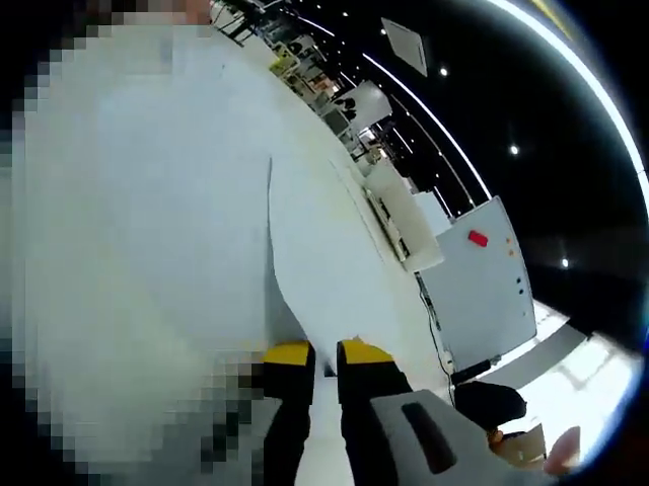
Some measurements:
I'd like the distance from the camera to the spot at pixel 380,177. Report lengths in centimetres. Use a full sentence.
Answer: The z-distance from the camera to the spot at pixel 380,177 is 75.6 cm.
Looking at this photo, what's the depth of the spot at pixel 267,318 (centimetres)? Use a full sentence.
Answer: In camera coordinates, the spot at pixel 267,318 has a depth of 10.6 cm.
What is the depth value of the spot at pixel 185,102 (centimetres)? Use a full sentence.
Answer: The spot at pixel 185,102 has a depth from the camera of 11.5 cm.
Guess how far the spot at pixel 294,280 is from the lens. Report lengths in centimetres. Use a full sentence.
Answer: In camera coordinates, the spot at pixel 294,280 has a depth of 14.4 cm.
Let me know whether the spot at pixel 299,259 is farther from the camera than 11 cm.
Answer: yes
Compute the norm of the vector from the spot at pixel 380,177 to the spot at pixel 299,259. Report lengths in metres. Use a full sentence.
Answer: The real-world distance between the spot at pixel 380,177 and the spot at pixel 299,259 is approximately 0.688 m.
